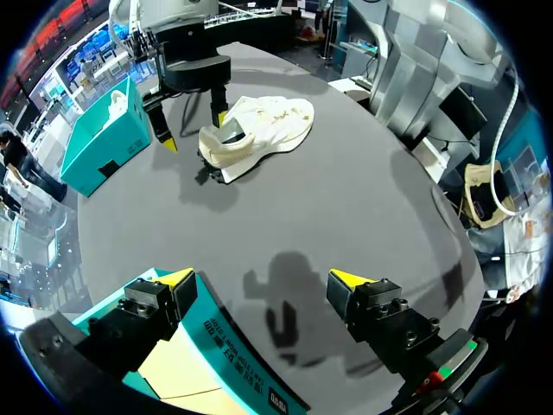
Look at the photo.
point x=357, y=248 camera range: 0.311 m.
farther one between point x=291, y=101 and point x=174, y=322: Point x=291, y=101.
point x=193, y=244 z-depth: 0.321 m.
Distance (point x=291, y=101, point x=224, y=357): 0.469 m.
